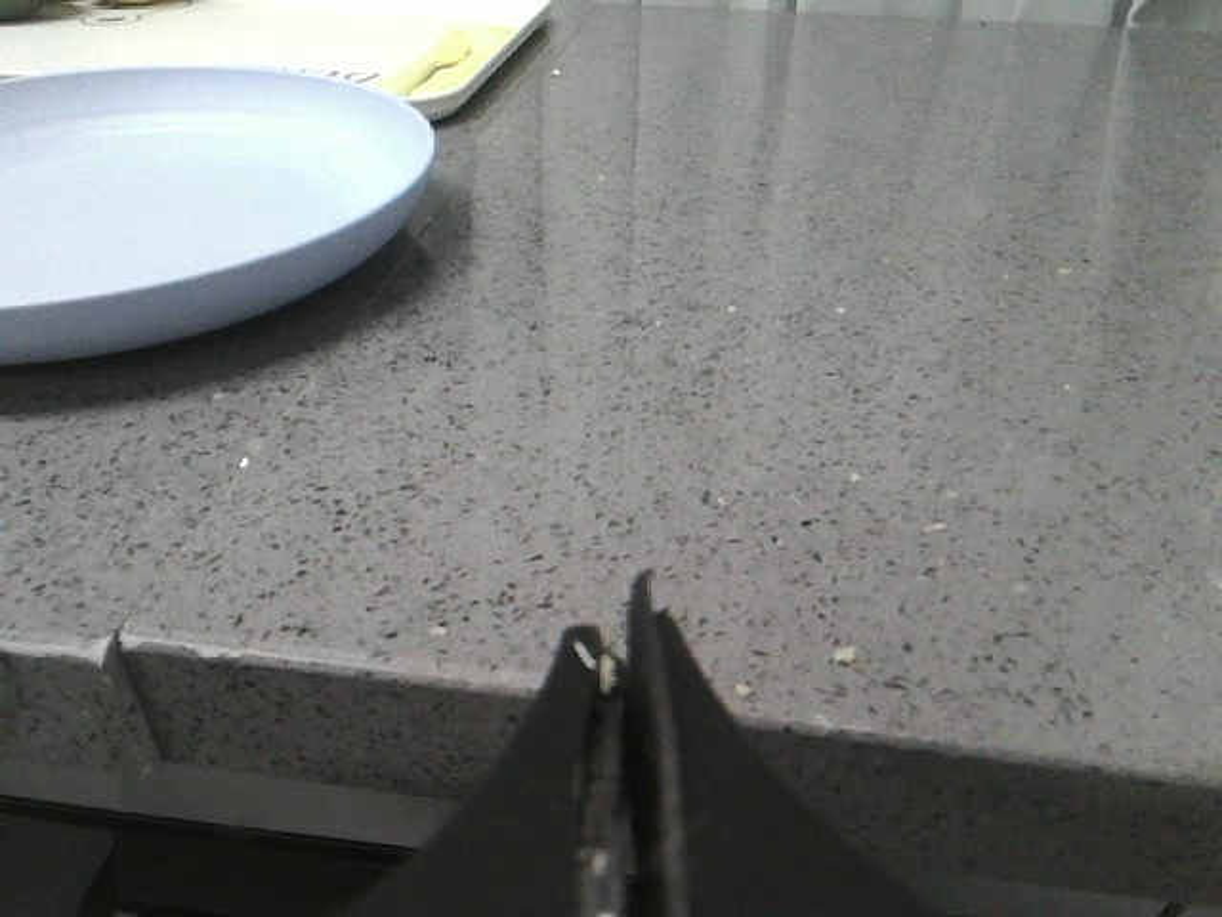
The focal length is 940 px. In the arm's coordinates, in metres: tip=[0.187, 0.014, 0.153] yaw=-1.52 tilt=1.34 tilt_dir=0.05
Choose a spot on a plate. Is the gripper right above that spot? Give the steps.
Plate: pixel (180, 201)
Where the gripper would land: (632, 902)
Error right in the image ~ -0.162 m
Error up in the image ~ 0.265 m
Image right, in the arm's axes = (cos(yaw), sin(yaw)) = (cos(-1.52), sin(-1.52)) = (0.051, -0.999)
Image up, in the arm's axes = (-sin(yaw), cos(yaw)) = (0.999, 0.051)
Move = error right * image right + error up * image up = -0.162 * (0.051, -0.999) + 0.265 * (0.999, 0.051) = (0.256, 0.175) m
New position = tip + move = (0.187, 0.014) + (0.256, 0.175) = (0.443, 0.189) m
Distance to move = sqrt(0.256**2 + 0.175**2) = 0.310 m
Lined up (within 0.02 m)? 0.310 >= 0.02, so no
